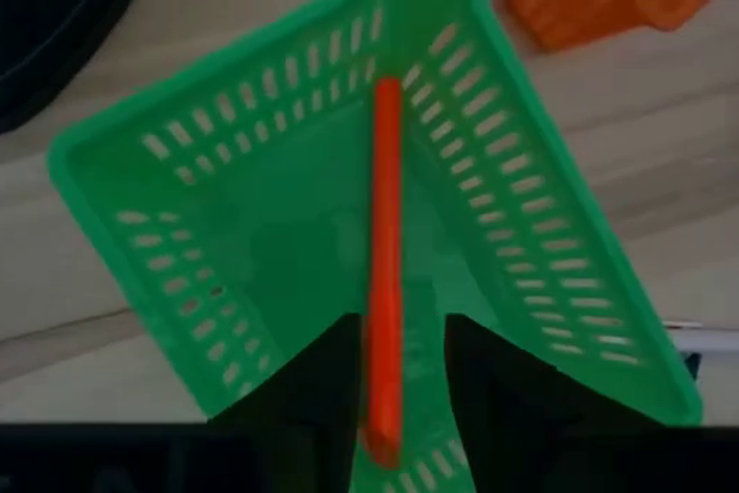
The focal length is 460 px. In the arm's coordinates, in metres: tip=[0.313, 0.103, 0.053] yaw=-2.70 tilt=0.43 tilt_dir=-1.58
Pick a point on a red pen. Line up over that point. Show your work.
Red pen: at (386, 268)
Spot straight below the gripper: (390, 327)
Offset right in the image: about 0.001 m
Offset up in the image: about 0.017 m
Image right, in the arm's axes = (cos(yaw), sin(yaw)) = (cos(-2.70), sin(-2.70)) = (-0.904, -0.427)
Image up, in the arm's axes = (-sin(yaw), cos(yaw)) = (0.427, -0.904)
Move = offset right * image right + offset up * image up = 0.001 * (-0.904, -0.427) + 0.017 * (0.427, -0.904) = (0.006, -0.016) m
Target = tip + move = (0.313, 0.103) + (0.006, -0.016) = (0.319, 0.087) m
Distance to move = sqrt(0.006^2 + (-0.016)^2) = 0.017 m
Lined up before moving (within 0.02 m)? 0.017 < 0.02, so yes
